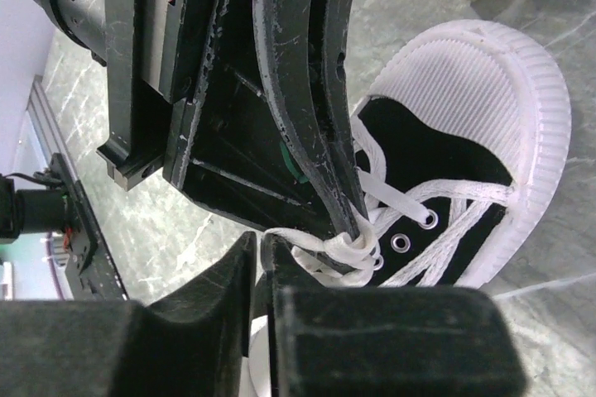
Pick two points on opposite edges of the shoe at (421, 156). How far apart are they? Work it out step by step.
Physical size ≈ 9.4 cm
Opposite edges: (356, 110), (529, 233)
Size in pixels = √((529 - 356)² + (233 - 110)²) = 212 px
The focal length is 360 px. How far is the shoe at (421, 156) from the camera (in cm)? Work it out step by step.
Distance = focal length · physical size / size in pixels = 360 · 9.4 / 212 = 16.0 cm
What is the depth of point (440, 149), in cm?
15.4
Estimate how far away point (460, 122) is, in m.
0.15
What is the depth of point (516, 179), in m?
0.14
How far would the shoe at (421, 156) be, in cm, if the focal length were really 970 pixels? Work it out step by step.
Distance = focal length · physical size / size in pixels = 970 · 9.4 / 212 = 43.0 cm
